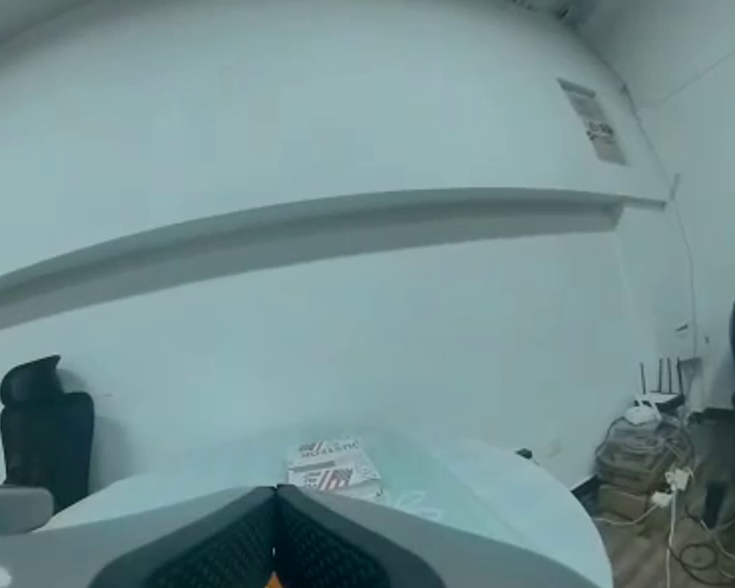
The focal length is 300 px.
3D distance between the spot at pixel column 112, row 439 and the spot at pixel column 405, row 194 = 136.7cm.
sensor-to-spot at pixel column 48, row 469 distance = 47.3cm.
farther from camera (the spot at pixel column 526, row 260 vs the spot at pixel column 469, row 445) = The spot at pixel column 526, row 260.
the spot at pixel column 112, row 439 distance from lens = 71.7cm.
